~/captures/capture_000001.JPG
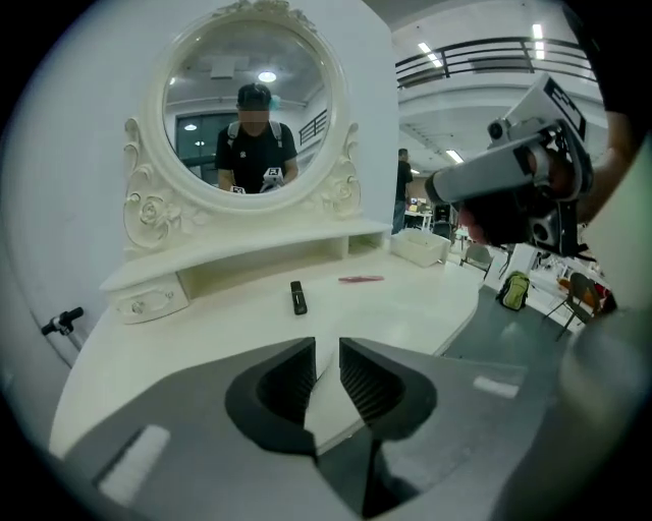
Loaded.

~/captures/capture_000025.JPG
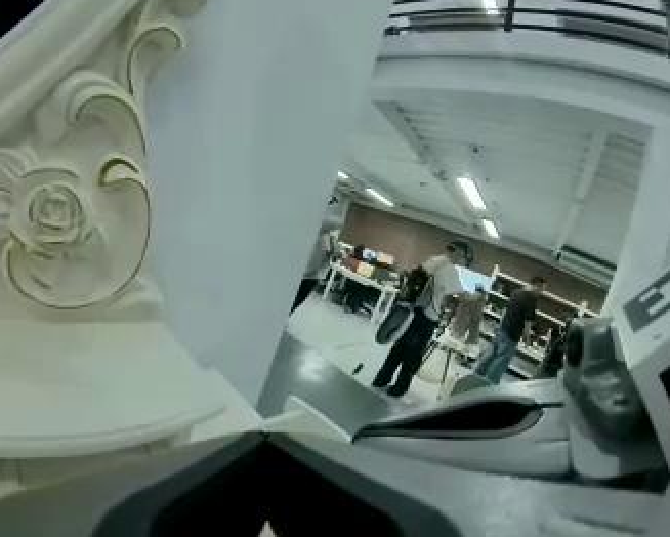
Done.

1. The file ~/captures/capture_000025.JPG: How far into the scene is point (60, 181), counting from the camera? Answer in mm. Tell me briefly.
The camera is separated from point (60, 181) by 160 mm.
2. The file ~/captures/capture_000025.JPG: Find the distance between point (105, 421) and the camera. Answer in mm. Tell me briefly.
From the lens, point (105, 421) is about 136 mm away.
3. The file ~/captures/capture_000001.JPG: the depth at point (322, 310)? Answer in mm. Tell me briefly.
The range from the camera to point (322, 310) is 249 mm.
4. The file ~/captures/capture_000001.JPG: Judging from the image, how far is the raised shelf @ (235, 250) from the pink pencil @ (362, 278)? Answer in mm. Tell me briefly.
The distance from the raised shelf @ (235, 250) to the pink pencil @ (362, 278) is 268 mm.
